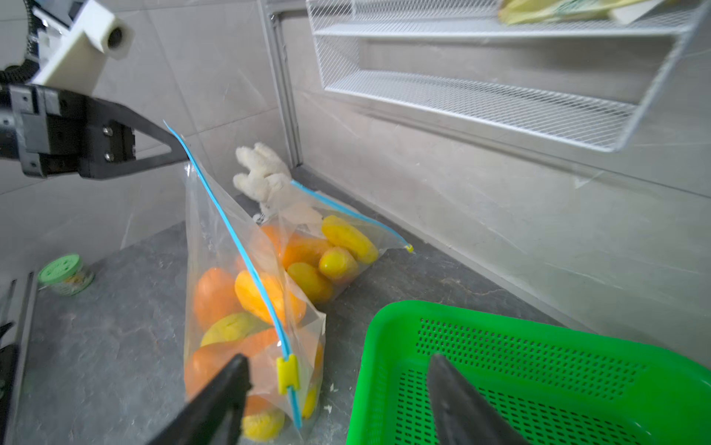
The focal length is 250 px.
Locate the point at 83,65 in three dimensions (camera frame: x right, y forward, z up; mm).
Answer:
(-232, 222, 132)

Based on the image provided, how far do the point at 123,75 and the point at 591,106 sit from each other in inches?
32.96

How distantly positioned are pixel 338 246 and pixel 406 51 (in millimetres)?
343

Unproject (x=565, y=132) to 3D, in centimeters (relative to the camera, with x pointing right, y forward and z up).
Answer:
(21.8, 24.2, 8.2)

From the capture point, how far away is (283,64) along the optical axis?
2.426 ft

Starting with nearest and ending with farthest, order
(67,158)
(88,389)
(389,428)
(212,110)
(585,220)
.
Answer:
(67,158), (389,428), (585,220), (88,389), (212,110)

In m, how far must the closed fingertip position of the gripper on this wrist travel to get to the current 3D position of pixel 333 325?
0.355

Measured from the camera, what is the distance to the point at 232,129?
0.752 metres

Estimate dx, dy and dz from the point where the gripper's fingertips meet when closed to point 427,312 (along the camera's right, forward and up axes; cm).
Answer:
(11.2, 23.2, -5.9)

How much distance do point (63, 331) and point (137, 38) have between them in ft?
1.889

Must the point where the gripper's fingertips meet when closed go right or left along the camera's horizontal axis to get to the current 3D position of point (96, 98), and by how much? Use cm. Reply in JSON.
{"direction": "left", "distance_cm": 21.7}

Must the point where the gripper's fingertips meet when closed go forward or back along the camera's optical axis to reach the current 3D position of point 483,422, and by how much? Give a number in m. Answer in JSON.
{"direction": "back", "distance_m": 0.034}

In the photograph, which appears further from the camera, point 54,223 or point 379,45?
point 54,223

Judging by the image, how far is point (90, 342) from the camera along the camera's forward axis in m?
0.441

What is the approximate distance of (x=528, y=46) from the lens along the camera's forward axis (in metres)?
0.315

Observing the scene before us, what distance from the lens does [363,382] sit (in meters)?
0.277

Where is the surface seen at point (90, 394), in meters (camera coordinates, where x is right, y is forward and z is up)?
(-0.383, 0.378, -0.243)

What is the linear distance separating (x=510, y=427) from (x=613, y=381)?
374mm

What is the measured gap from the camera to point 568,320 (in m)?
0.415

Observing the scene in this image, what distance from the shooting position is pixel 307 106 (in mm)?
750

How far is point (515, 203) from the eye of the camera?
0.408 meters

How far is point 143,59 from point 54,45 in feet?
1.524

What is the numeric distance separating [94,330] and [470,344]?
25.20 inches

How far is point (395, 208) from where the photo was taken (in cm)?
63.7

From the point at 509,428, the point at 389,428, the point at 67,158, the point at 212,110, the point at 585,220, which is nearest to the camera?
the point at 509,428

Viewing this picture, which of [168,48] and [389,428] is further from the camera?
[168,48]

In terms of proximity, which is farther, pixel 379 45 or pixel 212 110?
pixel 212 110
